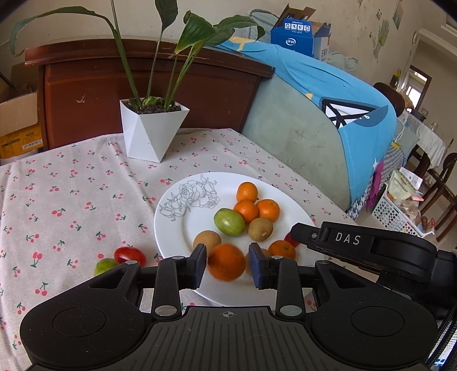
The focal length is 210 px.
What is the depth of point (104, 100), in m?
0.27
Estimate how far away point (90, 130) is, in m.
0.29
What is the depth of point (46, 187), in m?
0.20
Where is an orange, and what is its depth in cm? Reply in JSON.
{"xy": [226, 260], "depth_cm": 14.1}
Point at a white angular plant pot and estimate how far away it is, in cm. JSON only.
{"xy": [150, 133], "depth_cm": 27.2}
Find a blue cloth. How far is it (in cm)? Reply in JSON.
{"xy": [367, 138], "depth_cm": 32.2}
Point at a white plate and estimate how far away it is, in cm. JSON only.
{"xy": [186, 210], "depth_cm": 24.4}
